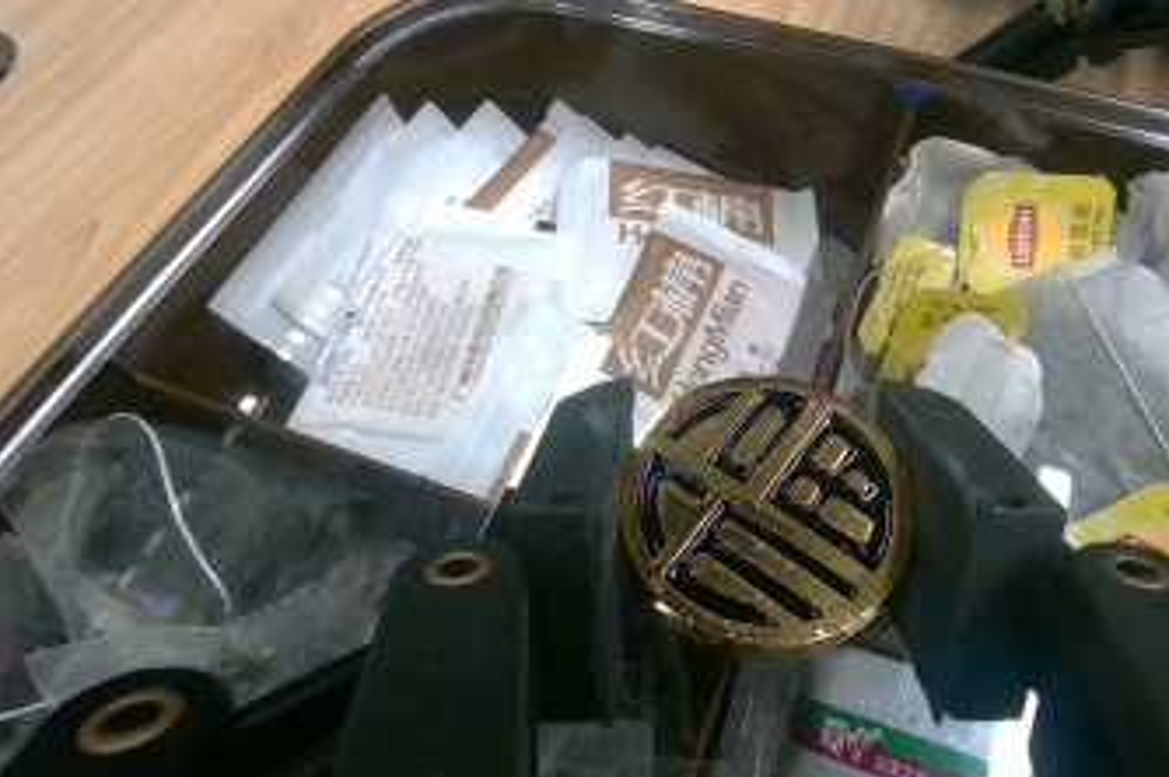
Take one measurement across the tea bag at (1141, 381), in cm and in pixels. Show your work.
Physical size ~ 4.1 cm
Edge pixels: (1124, 264), (1156, 482)
Size in pixels = sqrt((1156 - 1124)**2 + (482 - 264)**2) = 220 px
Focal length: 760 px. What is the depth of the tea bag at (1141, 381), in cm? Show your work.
Depth = focal length * physical size / size in pixels = 760 * 4.1 / 220 = 14.2 cm
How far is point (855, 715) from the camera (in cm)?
11.2
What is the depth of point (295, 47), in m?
0.27
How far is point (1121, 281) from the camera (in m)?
0.14
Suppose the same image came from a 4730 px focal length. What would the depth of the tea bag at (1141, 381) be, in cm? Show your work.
Depth = focal length * physical size / size in pixels = 4730 * 4.1 / 220 = 88.2 cm
